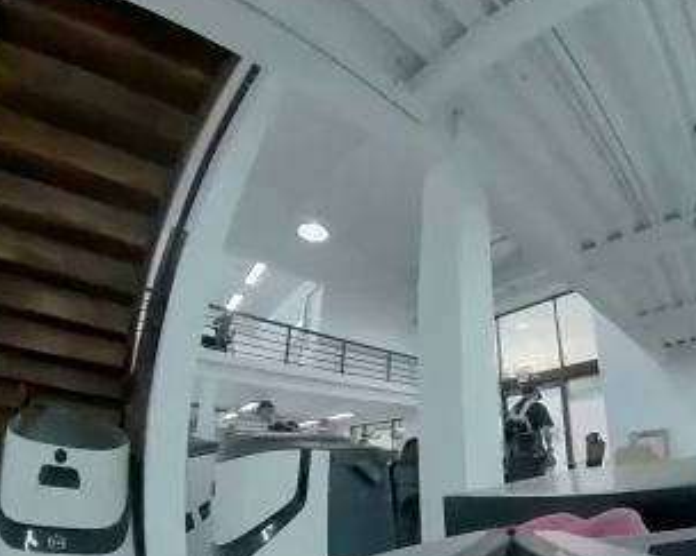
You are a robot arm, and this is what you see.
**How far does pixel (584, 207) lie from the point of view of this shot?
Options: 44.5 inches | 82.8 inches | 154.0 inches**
82.8 inches

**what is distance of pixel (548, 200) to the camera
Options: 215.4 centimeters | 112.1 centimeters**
215.4 centimeters

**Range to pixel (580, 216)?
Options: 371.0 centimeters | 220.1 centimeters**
220.1 centimeters

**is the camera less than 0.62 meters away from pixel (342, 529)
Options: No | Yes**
No

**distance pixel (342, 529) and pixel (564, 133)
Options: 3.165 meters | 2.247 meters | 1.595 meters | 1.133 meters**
2.247 meters

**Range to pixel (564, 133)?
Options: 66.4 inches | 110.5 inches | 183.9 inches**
66.4 inches

